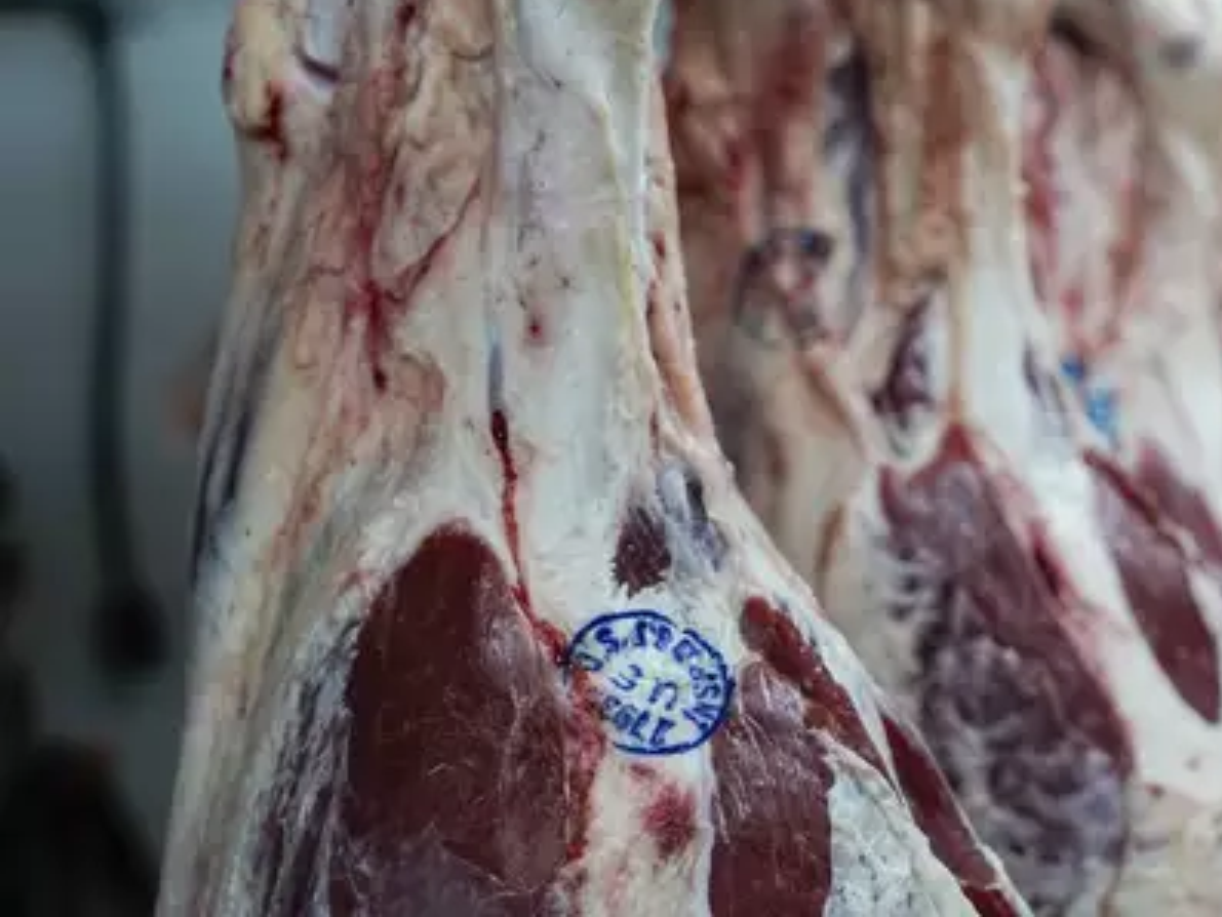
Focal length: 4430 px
Find the depth of the blue inspection stamp at 651,681. Report lengths in feet.
=> 5.0
i need the depth for the surface at 727,220
Report lengths in feet.
=> 6.0
Estimate the distance from the camera to the surface at 718,226. Report lengths in feet.
=> 6.1
Looking at this photo, would you say the surface at 10,429 is nearer to the camera than the surface at 337,635? Reply YES or NO.
=> NO.
How far is the blue inspection stamp at 651,681 to the surface at 718,226? Report lengths in feet.
=> 1.2
